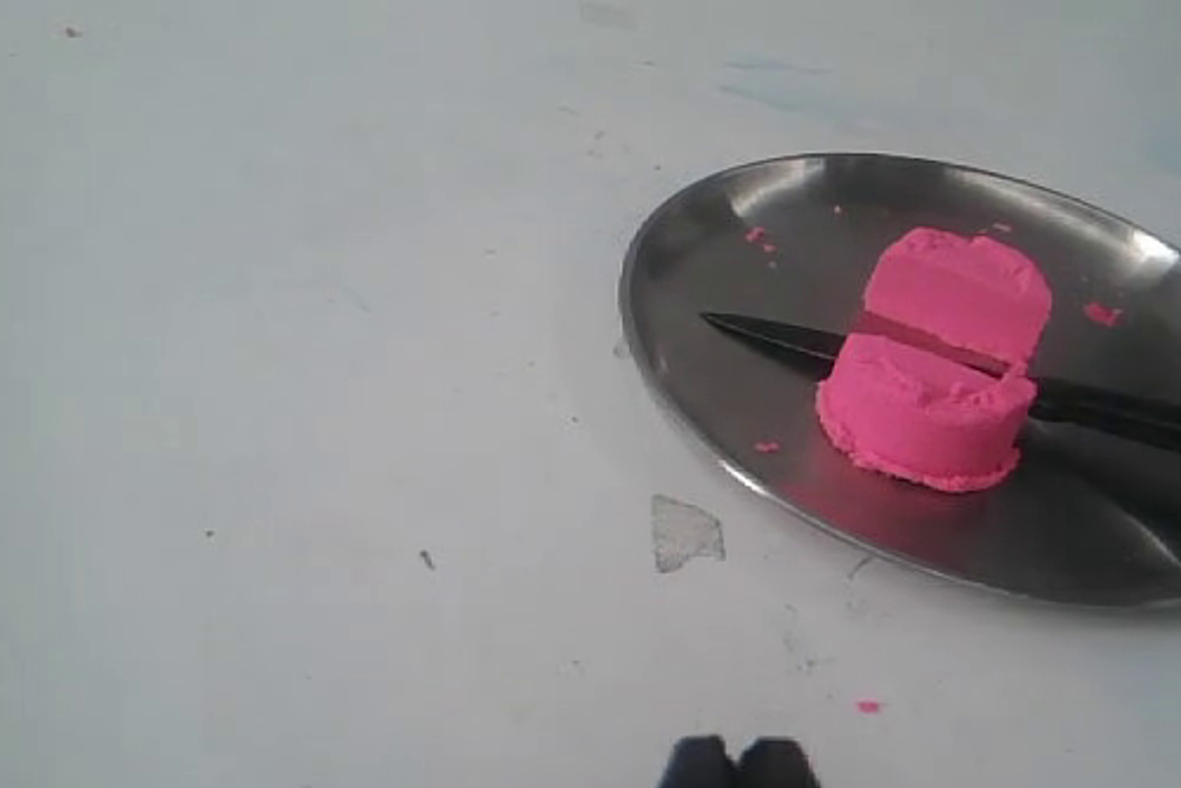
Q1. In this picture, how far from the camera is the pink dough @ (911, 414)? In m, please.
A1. 0.353

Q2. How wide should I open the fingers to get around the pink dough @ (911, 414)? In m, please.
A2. 0.042

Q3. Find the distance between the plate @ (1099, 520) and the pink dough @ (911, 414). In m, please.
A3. 0.067

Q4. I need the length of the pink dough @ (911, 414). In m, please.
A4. 0.063

